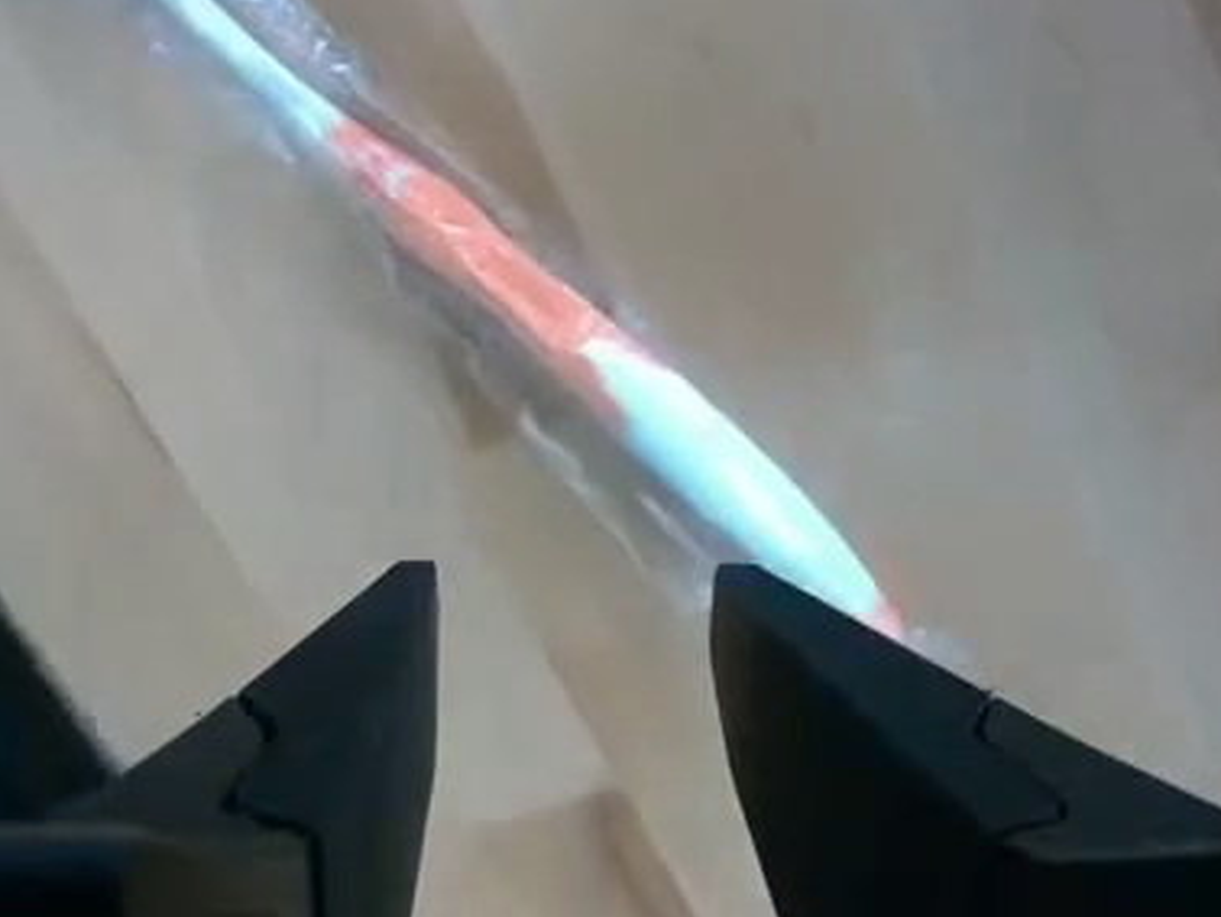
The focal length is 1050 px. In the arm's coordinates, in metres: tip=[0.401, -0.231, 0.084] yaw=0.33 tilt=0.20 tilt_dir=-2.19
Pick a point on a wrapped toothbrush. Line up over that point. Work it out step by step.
Wrapped toothbrush: at (493, 290)
Where the gripper would land: (602, 352)
Offset right in the image ≈ -0.018 m
Offset up in the image ≈ 0.009 m
Image right, in the arm's axes = (cos(yaw), sin(yaw)) = (cos(0.33), sin(0.33)) = (0.946, 0.324)
Image up, in the arm's axes = (-sin(yaw), cos(yaw)) = (-0.324, 0.946)
Move = offset right × image right + offset up × image up = -0.018 × (0.946, 0.324) + 0.009 × (-0.324, 0.946) = (-0.020, 0.003) m
Goal = tip + move = (0.401, -0.231) + (-0.020, 0.003) = (0.381, -0.228) m
Length of the move = √((-0.020)² + 0.003²) = 0.02022 m
Lined up already (within 0.02 m)? 0.02022 ≥ 0.02, so no
